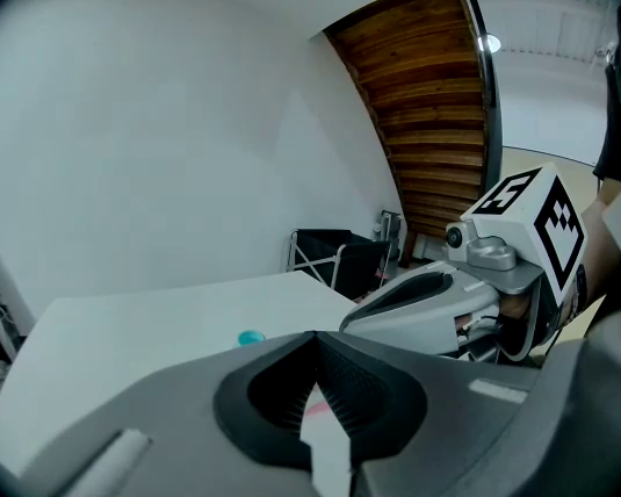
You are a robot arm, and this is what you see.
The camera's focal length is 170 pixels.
Work out how far the surface at (x=471, y=322) is from the camera's viewpoint.
=> Approximately 8.2 centimetres.
Which is closer: the surface at (x=361, y=160), the surface at (x=315, y=323)?
=> The surface at (x=315, y=323).
Could you tell me how far apart the surface at (x=239, y=146) and the surface at (x=276, y=333) really are?
=> Approximately 111.9 centimetres.
Which one is more in the foreground, the surface at (x=390, y=100) or the surface at (x=276, y=333)?
=> The surface at (x=276, y=333).
Tell me the distance from the viewpoint to the surface at (x=351, y=164).
=> Approximately 169.0 centimetres.
Depth reading at the surface at (x=239, y=146)?
=> Approximately 98.9 centimetres.
Can you estimate how far the surface at (x=390, y=100) is from the surface at (x=471, y=322)?
=> Approximately 215.8 centimetres.
